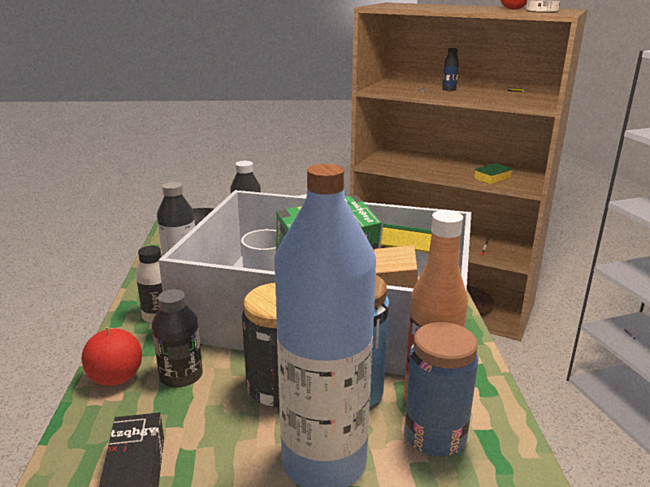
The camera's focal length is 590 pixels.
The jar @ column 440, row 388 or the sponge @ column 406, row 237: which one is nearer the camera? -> The closer one is the jar.
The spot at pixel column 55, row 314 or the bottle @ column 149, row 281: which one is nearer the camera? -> The closer one is the bottle @ column 149, row 281.
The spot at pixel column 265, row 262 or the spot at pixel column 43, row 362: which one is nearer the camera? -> The closer one is the spot at pixel column 265, row 262.
